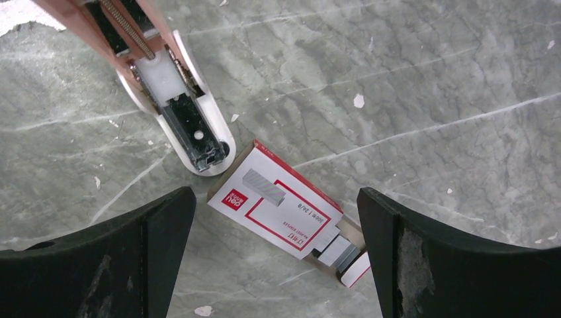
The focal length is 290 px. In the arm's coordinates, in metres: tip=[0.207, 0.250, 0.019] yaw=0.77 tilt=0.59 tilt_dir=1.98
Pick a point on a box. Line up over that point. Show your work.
Box: pixel (262, 193)
Spot straight below the gripper: (274, 193)
Error right in the image ≈ -0.006 m
Error up in the image ≈ 0.001 m
Image right, in the arm's axes = (cos(yaw), sin(yaw)) = (cos(0.77), sin(0.77)) = (0.718, 0.696)
Image up, in the arm's axes = (-sin(yaw), cos(yaw)) = (-0.696, 0.718)
Move = error right · image right + error up · image up = -0.006 · (0.718, 0.696) + 0.001 · (-0.696, 0.718) = (-0.005, -0.003) m
Goal = tip + move = (0.207, 0.250) + (-0.005, -0.003) = (0.202, 0.247) m
Distance to move = √((-0.005)² + (-0.003)²) = 0.006 m
Lined up already (within 0.02 m)? 0.006 < 0.02, so yes
